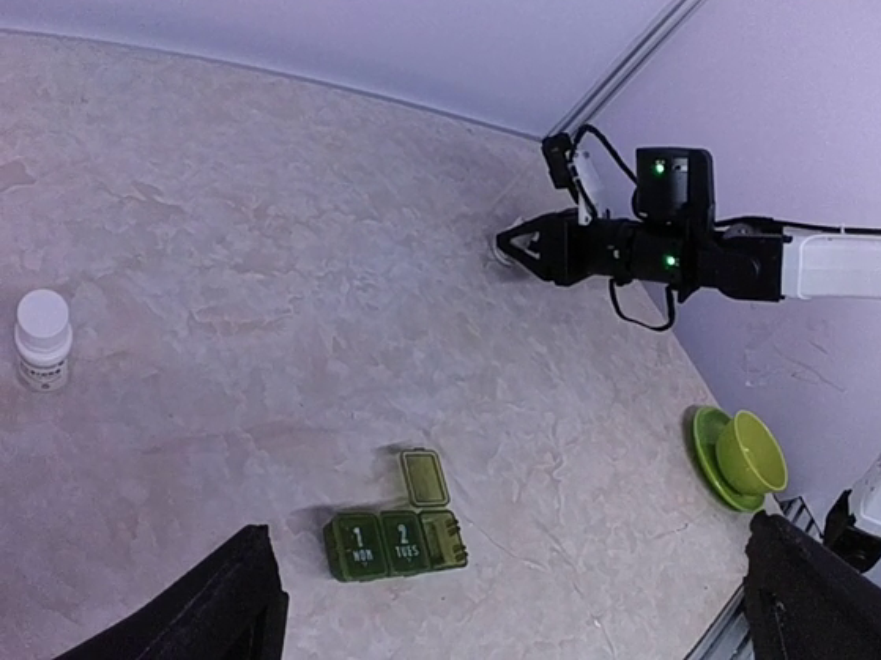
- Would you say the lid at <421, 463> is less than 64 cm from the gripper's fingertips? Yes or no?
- Yes
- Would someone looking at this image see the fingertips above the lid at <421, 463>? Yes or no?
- No.
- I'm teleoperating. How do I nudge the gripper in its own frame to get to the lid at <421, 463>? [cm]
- Shift 5.7 cm left, 17.7 cm down and 20.4 cm forward.
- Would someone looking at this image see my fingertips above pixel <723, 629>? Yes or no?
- Yes.
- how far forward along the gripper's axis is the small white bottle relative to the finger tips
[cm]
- Roughly 10.8 cm ahead of the tips.
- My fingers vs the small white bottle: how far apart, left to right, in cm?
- 22.1 cm left, roughly.
